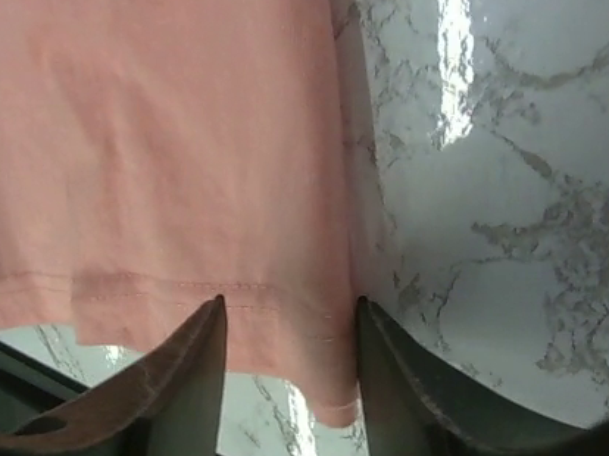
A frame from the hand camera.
> Estimate depth: the surface at (x=459, y=330). I need it in inches. Leave out the unit.
5.4
> Estimate depth: the surface at (x=143, y=389). I need it in inches. Leave out the unit.
3.5
> Estimate depth: the surface at (x=389, y=274). I need it in inches. Leave out the unit.
5.6
> Estimate depth: the surface at (x=562, y=74). I need it in inches. Leave out the unit.
4.1
> Estimate depth: the surface at (x=234, y=247). I need it in inches. Leave out the unit.
6.3
